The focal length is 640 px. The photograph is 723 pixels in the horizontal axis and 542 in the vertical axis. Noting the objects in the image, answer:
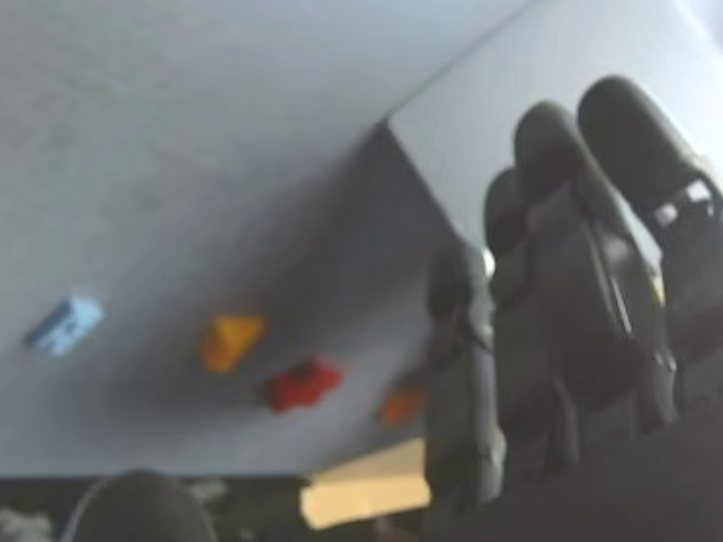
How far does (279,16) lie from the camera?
27.9 centimetres

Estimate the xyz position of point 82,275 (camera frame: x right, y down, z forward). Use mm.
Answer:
(-132, 5, 348)

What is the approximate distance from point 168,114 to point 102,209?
0.06 metres

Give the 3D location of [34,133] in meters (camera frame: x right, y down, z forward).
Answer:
(-0.119, -0.049, 0.277)

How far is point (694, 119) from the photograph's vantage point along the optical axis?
10.63 inches

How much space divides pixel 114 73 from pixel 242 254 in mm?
133

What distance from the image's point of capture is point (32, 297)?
34.5cm

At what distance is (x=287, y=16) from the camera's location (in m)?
0.28

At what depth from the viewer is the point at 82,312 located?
1.171 feet

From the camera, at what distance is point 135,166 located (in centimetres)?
30.9

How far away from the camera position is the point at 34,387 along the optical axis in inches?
15.82

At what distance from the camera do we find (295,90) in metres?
0.31

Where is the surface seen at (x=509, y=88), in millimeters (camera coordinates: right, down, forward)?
(71, -87, 317)

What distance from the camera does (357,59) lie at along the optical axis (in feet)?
1.02

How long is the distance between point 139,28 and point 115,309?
16.6cm
